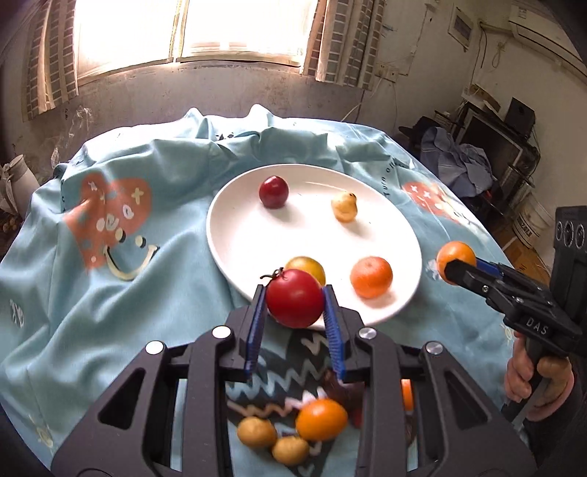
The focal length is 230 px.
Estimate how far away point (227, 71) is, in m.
0.743
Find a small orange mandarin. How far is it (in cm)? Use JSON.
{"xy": [371, 277], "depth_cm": 20.5}
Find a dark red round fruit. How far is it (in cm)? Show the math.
Pixel: (273, 192)
Endpoints: (273, 175), (273, 208)
Size in pixels = 208 - 175 = 33 px
Real size ≈ 4.3 cm
Distance from the camera = focal length * real size / size in pixels = 230 * 4.3 / 33 = 30.0 cm
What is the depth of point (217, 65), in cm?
70.7
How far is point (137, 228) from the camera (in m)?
0.222
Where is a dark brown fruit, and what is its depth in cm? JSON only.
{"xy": [343, 389], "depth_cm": 13.7}
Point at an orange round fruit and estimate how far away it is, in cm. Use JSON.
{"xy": [322, 419], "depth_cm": 12.0}
